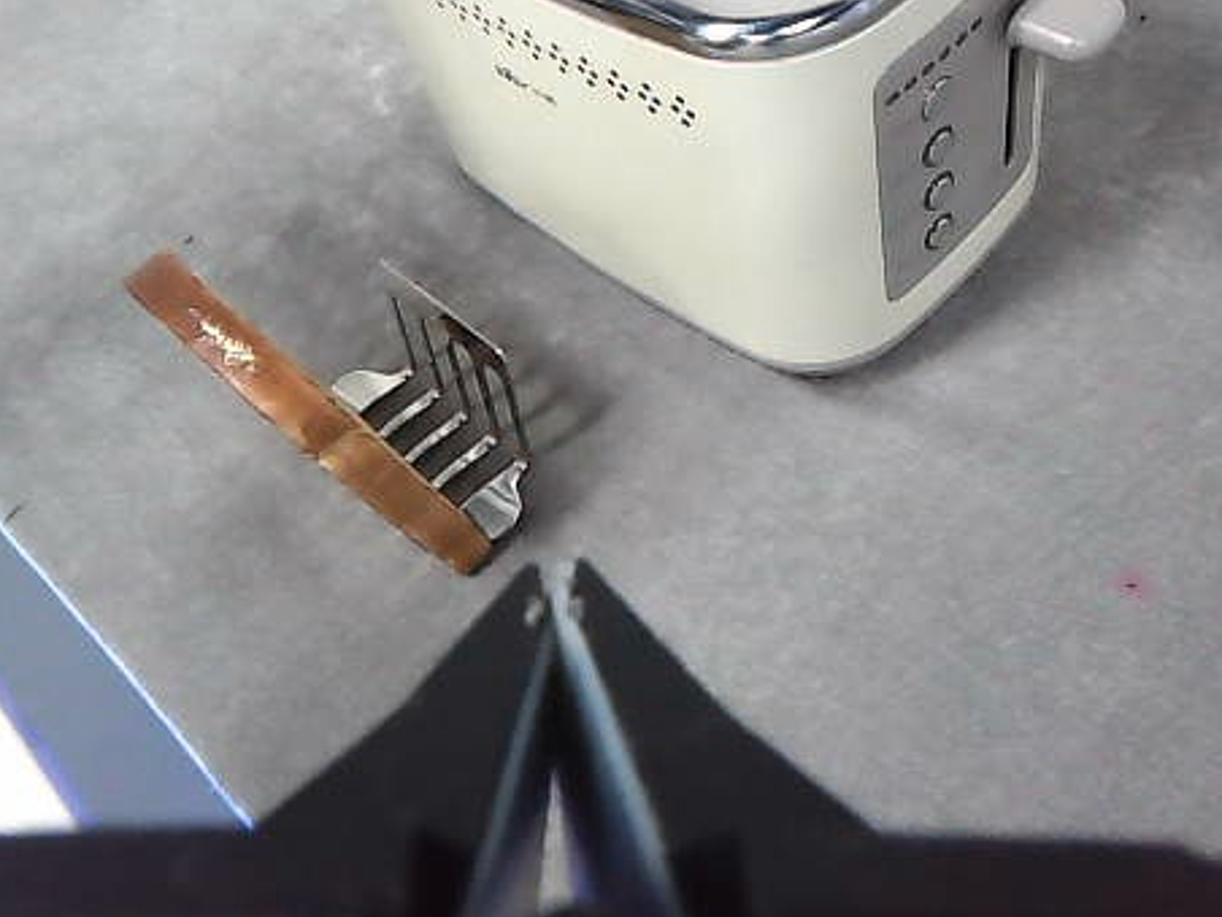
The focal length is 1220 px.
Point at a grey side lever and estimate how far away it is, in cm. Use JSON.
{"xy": [1063, 17], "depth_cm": 36.8}
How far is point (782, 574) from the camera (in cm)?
43.2
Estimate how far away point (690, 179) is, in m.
0.398
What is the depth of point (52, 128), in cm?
69.6
